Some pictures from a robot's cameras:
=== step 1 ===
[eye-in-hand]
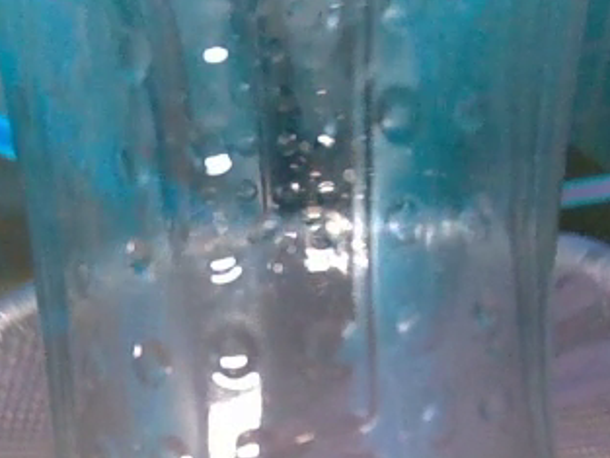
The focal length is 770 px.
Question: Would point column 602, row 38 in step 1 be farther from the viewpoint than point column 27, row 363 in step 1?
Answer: yes

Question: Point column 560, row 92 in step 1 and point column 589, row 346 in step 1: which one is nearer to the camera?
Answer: Point column 589, row 346 in step 1 is closest.

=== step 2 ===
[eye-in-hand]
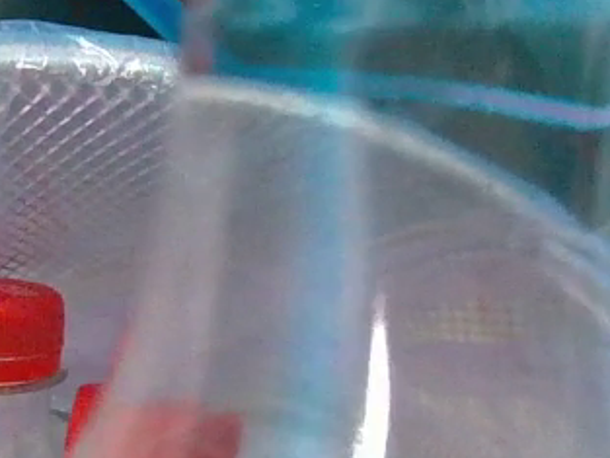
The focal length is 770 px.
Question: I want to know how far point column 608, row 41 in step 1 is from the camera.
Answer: Somewhere near 30.7 centimeters.

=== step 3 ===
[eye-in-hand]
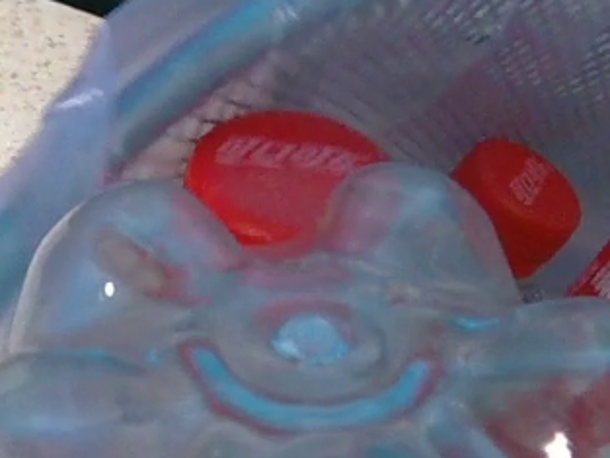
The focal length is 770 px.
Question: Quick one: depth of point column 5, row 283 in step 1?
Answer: Approximately 35.6 centimeters.

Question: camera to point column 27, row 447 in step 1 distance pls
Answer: Approximately 18.7 centimeters.

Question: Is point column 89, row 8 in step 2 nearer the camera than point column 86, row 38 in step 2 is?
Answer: no

